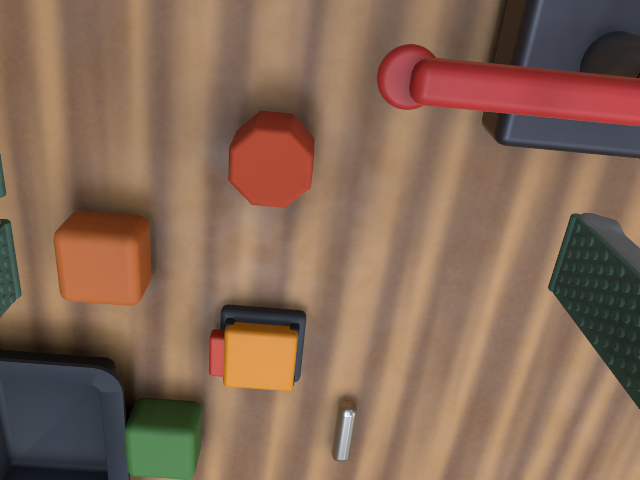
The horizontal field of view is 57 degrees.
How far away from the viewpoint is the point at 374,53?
0.394 m

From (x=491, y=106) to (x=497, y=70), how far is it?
0.014m

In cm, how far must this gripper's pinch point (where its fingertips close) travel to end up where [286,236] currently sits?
28.1

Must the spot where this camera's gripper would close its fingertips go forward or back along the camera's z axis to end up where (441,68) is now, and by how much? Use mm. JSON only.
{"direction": "forward", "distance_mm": 50}

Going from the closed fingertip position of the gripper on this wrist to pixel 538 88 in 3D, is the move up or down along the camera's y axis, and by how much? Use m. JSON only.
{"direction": "up", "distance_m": 0.056}

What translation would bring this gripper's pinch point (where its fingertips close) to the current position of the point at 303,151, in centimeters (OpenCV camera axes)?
(-0.2, -5.4, 20.3)

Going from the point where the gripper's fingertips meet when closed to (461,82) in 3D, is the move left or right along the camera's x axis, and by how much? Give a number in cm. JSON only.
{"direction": "right", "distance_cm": 6.3}

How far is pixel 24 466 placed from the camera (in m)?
0.559

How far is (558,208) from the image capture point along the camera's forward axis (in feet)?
1.462

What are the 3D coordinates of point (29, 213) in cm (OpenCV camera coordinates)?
(-22.1, -2.0, 44.7)

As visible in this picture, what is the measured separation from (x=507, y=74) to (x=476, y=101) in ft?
0.050

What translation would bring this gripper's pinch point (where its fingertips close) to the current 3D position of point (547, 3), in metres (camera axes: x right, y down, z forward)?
(0.132, -0.125, 0.142)

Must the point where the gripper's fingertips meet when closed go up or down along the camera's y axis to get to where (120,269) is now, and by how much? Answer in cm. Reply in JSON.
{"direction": "down", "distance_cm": 2.4}

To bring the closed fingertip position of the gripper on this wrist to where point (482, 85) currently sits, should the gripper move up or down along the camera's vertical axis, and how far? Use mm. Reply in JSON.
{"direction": "up", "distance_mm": 57}

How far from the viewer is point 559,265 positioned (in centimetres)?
17.9

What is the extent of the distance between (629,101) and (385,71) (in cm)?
9.6

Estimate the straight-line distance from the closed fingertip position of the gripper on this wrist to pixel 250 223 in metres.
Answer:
0.279

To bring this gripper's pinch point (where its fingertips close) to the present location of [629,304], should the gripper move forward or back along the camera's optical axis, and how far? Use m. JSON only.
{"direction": "back", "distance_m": 0.033}

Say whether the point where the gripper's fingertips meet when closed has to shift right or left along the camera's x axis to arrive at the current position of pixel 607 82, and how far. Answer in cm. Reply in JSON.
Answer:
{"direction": "right", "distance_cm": 12.1}

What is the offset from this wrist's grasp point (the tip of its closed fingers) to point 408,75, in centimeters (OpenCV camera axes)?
(4.4, -6.3, 5.9)
